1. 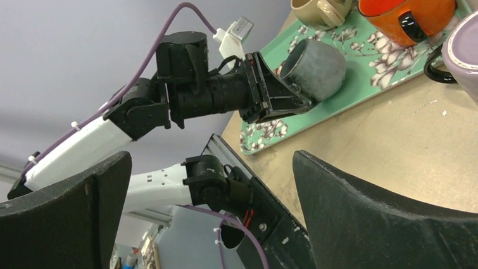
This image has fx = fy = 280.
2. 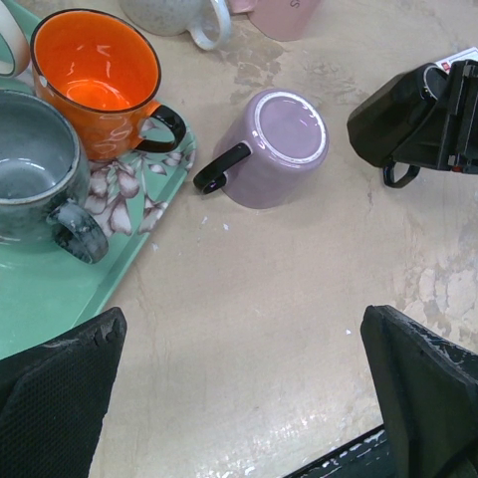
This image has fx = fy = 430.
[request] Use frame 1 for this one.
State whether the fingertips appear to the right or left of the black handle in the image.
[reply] left
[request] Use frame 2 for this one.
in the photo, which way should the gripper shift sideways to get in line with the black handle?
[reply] left
